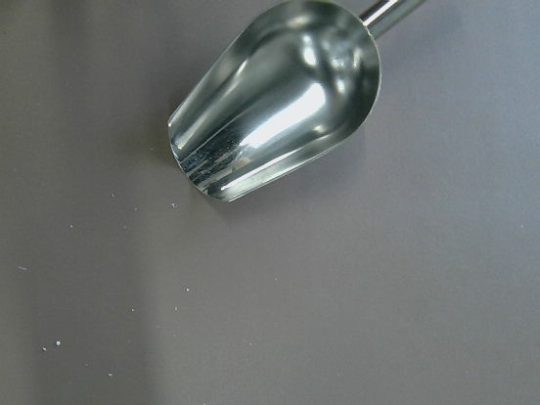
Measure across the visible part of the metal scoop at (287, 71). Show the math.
Physical size ≈ 9.4 cm
Edge pixels: (245, 29), (350, 134)
Apparent size = √((350 − 245)² + (134 − 29)²) = 148 px
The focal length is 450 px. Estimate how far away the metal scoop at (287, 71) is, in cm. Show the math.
Depth = focal length × physical size ÷ apparent size = 450 × 9.4 ÷ 148 = 28.6 cm
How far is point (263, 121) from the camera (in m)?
0.302
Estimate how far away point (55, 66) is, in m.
0.320
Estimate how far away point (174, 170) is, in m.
0.325
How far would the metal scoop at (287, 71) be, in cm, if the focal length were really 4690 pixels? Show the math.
Depth = focal length × physical size ÷ apparent size = 4690 × 9.4 ÷ 148 = 297.9 cm
